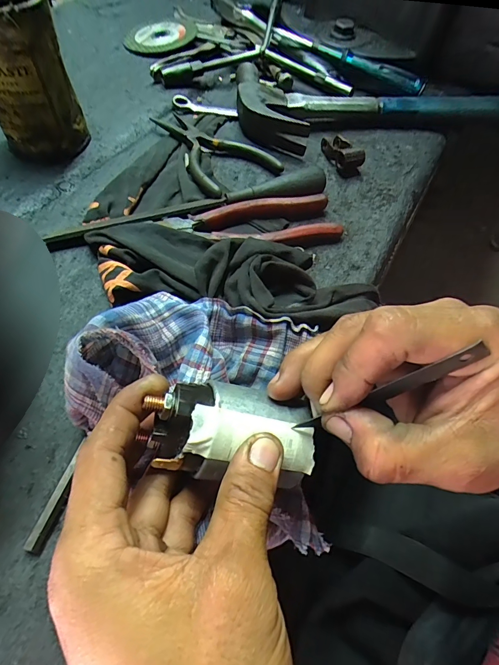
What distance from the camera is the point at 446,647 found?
0.301 metres

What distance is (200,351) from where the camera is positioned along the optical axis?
22.2 cm

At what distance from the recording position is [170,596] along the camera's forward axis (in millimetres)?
119

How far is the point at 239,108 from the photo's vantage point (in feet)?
1.282

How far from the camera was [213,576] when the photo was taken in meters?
0.119

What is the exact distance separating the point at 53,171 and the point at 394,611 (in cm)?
52.6

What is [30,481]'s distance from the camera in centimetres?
21.3

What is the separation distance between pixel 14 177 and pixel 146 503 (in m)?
0.322

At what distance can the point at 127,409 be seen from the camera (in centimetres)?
16.6

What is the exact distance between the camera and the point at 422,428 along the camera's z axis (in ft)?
0.496

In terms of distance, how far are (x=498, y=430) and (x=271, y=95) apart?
0.387 meters

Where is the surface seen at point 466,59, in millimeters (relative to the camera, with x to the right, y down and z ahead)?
(243, -306, 398)

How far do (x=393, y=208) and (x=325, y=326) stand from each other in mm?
171

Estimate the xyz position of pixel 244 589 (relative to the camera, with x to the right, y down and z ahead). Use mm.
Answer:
(-2, 84, 115)

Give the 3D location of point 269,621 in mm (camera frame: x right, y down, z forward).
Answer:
(7, 93, 115)

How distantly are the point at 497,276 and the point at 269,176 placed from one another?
1535mm

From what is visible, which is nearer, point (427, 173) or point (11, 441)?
point (11, 441)

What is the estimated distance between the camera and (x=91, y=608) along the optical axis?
0.115m

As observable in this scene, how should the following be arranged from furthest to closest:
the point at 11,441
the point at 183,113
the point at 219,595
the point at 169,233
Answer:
the point at 183,113 → the point at 169,233 → the point at 11,441 → the point at 219,595

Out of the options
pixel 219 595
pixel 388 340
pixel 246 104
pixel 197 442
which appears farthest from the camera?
pixel 246 104

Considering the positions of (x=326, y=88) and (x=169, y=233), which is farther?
(x=326, y=88)

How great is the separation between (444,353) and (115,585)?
5.80 inches

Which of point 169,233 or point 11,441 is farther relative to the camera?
point 169,233
